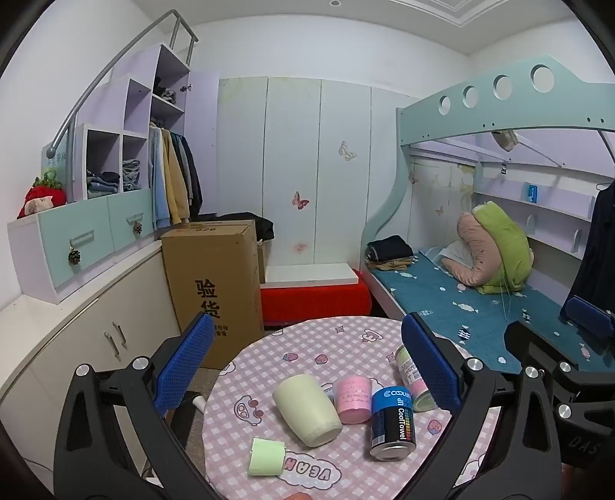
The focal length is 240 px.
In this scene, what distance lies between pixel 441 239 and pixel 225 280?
1832mm

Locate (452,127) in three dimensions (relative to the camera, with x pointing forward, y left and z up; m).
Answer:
(0.974, -0.779, 0.645)

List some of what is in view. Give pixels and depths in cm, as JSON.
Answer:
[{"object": "pale cream cup", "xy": [307, 410], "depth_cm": 27.1}, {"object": "round pink-checked table", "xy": [326, 346], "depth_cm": 50.3}]

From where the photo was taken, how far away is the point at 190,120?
1352 mm

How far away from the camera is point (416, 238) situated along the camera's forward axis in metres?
1.884

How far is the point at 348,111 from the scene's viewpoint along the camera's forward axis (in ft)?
5.060

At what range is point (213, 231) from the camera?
3.422 ft

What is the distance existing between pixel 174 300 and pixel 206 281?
243mm

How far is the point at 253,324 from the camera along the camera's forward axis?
1.157 meters

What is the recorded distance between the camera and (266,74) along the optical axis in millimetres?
1394

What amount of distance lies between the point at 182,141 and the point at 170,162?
285 mm

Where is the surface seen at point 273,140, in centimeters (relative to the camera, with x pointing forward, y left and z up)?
(156.1, 24.3, 76.2)

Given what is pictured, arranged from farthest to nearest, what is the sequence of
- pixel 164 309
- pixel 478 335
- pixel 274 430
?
pixel 164 309
pixel 478 335
pixel 274 430

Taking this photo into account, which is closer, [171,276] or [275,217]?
[171,276]

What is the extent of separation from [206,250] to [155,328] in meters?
0.462

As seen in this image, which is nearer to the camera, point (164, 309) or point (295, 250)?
point (164, 309)

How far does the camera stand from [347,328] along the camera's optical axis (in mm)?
569

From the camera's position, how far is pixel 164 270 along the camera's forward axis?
102.8 cm
